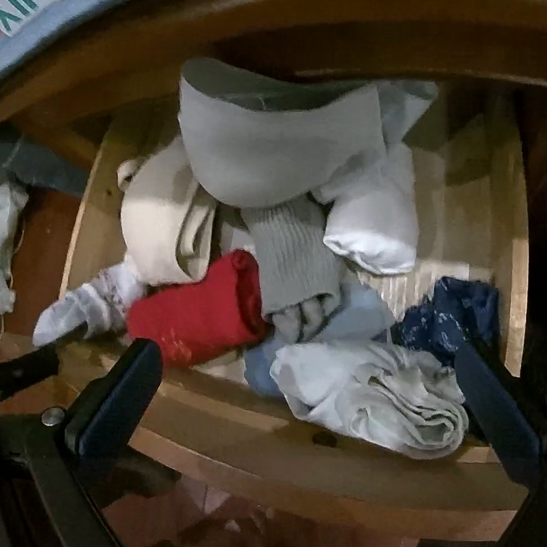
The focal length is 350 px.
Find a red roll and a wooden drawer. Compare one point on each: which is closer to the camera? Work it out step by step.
Red roll: at (212, 316), depth ≈ 21.2 cm
Wooden drawer: at (205, 426), depth ≈ 16.6 cm
Comparison: 16.6 < 21.2
Closer to the camera: wooden drawer
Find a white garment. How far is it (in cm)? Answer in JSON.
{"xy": [388, 395], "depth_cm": 14.7}
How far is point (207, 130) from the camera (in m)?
0.14
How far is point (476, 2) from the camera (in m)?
0.06
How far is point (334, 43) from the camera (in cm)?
12.4
